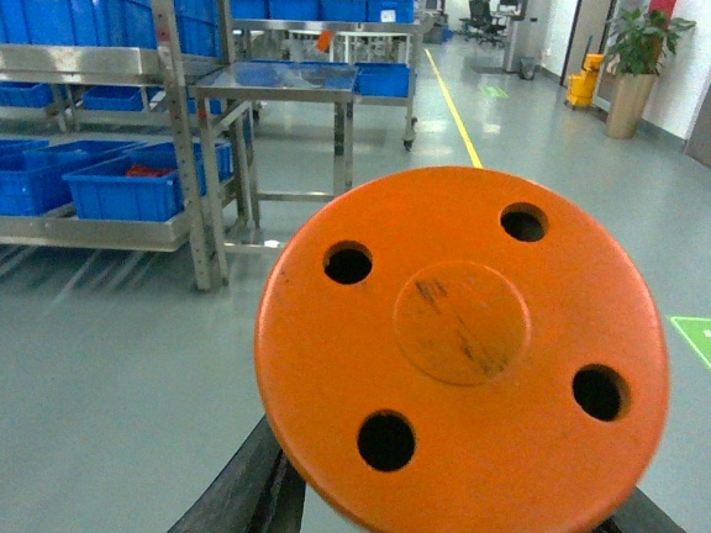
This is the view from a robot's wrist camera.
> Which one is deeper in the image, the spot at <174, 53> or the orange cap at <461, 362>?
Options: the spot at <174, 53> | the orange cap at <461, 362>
the spot at <174, 53>
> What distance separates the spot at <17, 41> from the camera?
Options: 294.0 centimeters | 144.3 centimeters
144.3 centimeters
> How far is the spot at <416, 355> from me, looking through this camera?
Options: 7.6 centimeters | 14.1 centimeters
7.6 centimeters
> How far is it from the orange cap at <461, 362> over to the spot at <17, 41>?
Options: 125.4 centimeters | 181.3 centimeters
181.3 centimeters
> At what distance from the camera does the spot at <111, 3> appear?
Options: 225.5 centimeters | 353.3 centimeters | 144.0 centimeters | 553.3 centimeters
144.0 centimeters
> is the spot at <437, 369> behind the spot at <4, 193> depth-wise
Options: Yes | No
No
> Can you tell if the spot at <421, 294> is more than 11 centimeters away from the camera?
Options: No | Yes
No
